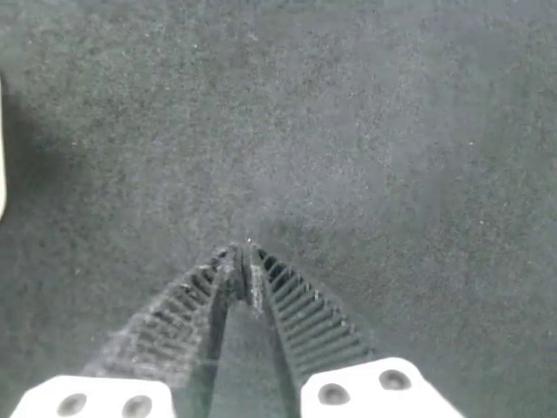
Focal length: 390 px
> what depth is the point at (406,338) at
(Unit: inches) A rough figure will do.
6 inches
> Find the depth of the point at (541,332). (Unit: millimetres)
143 millimetres
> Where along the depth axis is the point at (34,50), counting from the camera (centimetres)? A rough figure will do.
14 centimetres
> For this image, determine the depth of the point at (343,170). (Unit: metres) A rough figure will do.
0.14 metres
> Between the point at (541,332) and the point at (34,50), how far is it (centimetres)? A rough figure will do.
21 centimetres
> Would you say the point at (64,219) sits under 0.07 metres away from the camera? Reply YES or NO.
NO
